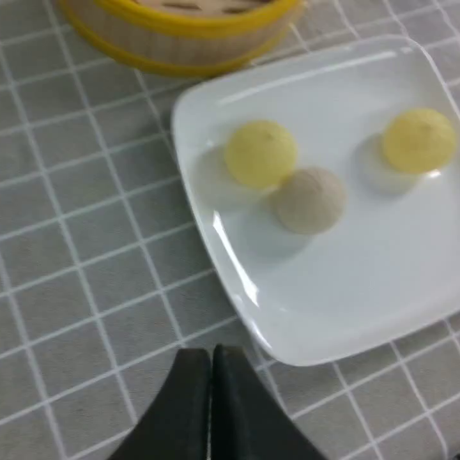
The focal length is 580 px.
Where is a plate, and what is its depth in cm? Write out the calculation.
Pixel: (334, 291)
Edge pixels: (284, 60), (405, 334)
Size in pixels = √((405 - 284)² + (334 - 60)²) = 300 px
Actual size ≈ 24.1 cm
Distance = focal length · actual size / size in pixels = 580 · 24.1 / 300 = 46.6 cm
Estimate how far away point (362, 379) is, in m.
0.420
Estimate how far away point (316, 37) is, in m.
0.523
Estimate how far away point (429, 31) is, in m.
0.546
